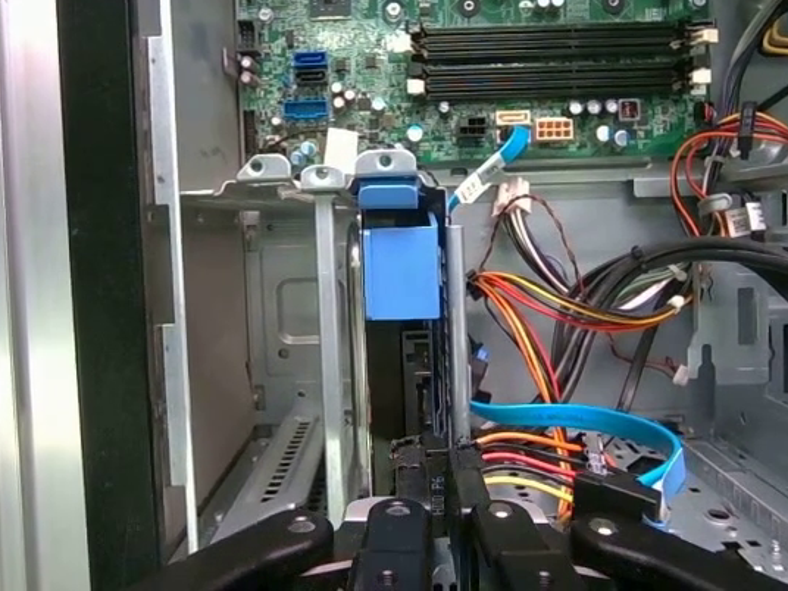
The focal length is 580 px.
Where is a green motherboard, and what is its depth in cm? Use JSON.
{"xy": [430, 18], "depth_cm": 30.4}
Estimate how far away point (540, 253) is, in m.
0.292
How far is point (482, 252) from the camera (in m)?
0.318
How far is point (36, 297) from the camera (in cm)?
32.6
